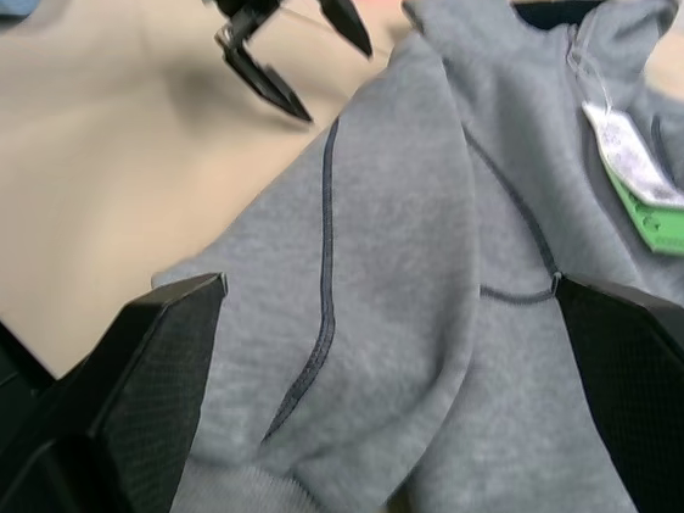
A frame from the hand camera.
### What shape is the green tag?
The visible part of the green tag looks roughly rectangular.

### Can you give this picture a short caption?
A grey zip-up garment with its tags still on lies between black robot grippers.

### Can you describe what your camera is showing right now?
A grey garment with dark seam trim and a zip is spread over a pale tan surface, with white and green tags attached near its zip. My two black gripper fingers reach in from the lower left and right edges. Another black gripper is visible near the top, above the surface.

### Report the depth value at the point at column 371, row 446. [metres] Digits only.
0.168

